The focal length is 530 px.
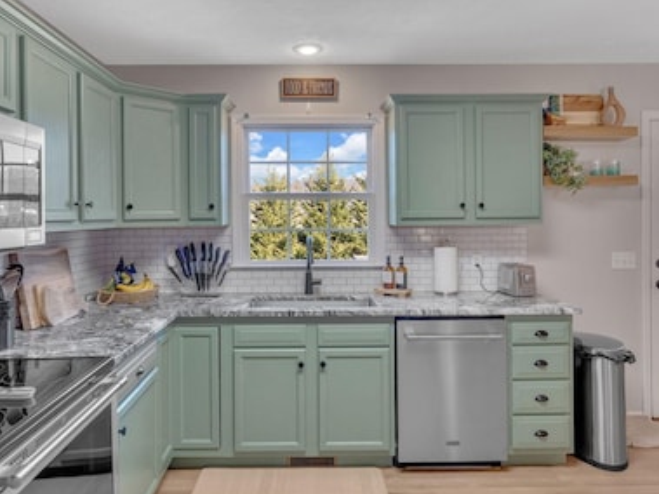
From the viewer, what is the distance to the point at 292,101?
3543mm

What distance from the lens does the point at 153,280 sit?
3.53 metres

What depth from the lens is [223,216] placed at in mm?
3263

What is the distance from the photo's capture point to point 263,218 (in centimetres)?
365

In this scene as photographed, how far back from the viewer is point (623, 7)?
8.84ft

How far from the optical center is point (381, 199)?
143 inches

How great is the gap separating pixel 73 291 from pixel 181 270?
940 mm

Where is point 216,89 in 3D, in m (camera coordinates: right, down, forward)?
(-0.78, -1.08, 3.49)

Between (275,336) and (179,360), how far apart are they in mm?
538

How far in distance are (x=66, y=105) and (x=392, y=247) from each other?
7.13 feet

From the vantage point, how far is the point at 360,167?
12.0 feet

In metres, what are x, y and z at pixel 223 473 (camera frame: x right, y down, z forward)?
(-0.58, 1.23, 2.92)

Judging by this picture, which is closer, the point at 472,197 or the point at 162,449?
the point at 162,449

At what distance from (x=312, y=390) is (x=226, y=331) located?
57 cm

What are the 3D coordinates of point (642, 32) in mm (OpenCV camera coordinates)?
(1811, -1254, 3067)

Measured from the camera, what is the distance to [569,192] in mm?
3661

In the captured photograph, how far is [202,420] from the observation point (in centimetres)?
293

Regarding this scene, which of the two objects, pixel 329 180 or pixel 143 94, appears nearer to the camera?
pixel 143 94

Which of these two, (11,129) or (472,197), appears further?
(472,197)

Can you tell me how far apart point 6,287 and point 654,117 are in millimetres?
4033

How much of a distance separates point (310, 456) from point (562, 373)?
4.82ft

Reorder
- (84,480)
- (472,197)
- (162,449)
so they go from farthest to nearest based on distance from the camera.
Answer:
(472,197) → (162,449) → (84,480)

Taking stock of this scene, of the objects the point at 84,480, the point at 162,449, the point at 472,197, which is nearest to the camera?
the point at 84,480
